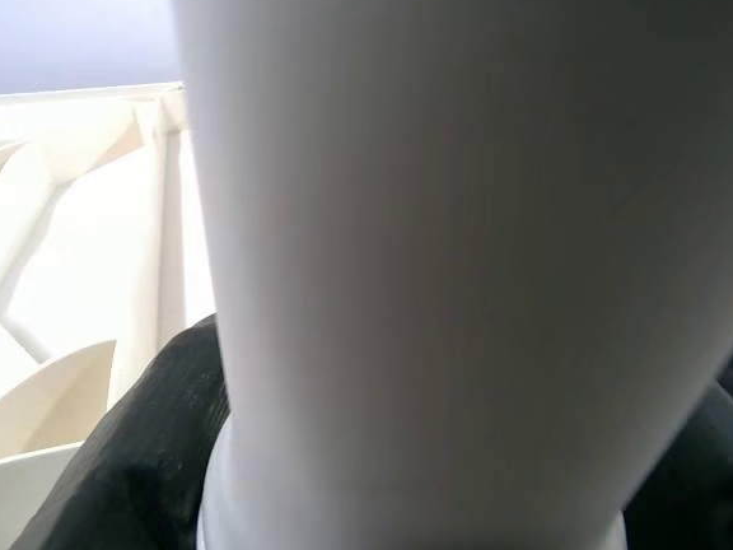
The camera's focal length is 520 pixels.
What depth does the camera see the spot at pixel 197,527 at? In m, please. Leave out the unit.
0.06

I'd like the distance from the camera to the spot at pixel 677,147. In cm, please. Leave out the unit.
5

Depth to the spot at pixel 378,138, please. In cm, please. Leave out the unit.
5

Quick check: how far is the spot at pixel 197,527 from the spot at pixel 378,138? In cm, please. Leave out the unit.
5

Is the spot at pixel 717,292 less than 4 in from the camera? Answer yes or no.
yes

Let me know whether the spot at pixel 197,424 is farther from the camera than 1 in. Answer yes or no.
yes

